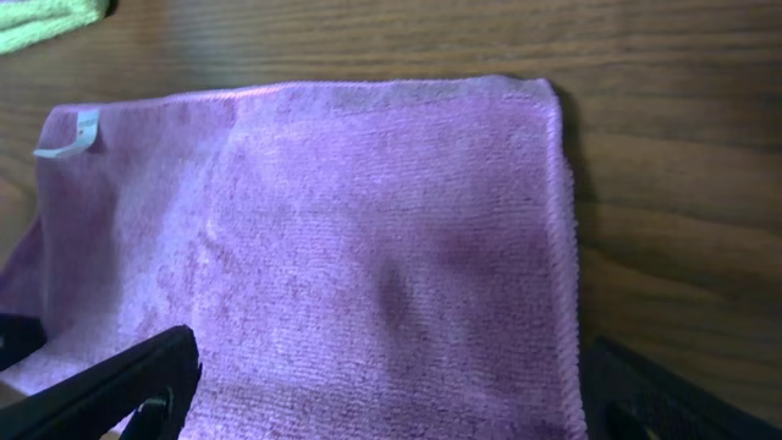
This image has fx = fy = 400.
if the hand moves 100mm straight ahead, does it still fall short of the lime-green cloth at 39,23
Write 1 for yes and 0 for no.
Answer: 1
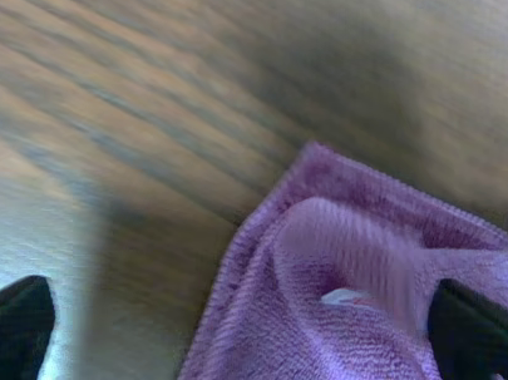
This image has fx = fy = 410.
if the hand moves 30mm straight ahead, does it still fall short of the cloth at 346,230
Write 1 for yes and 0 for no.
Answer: 1
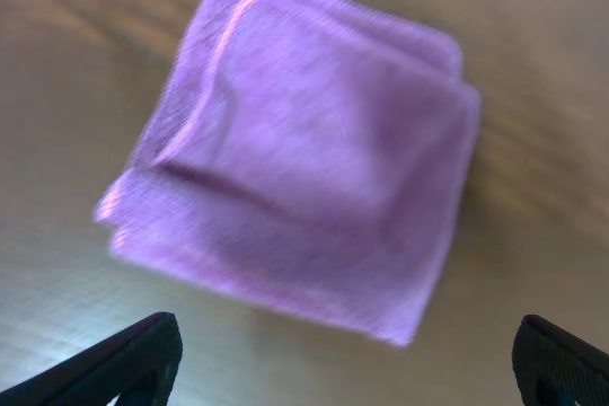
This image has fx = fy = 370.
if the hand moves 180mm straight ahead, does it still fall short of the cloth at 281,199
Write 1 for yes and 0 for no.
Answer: 0
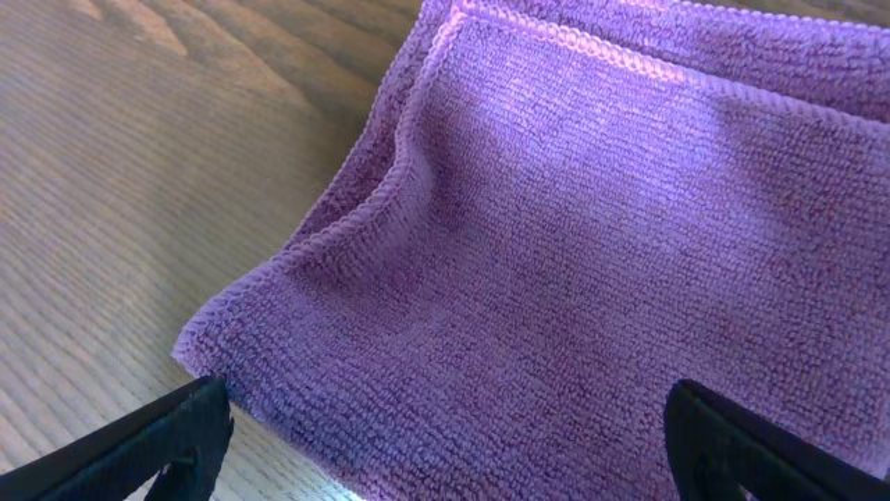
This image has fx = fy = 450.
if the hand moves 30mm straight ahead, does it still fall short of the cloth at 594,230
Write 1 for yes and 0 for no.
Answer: 1
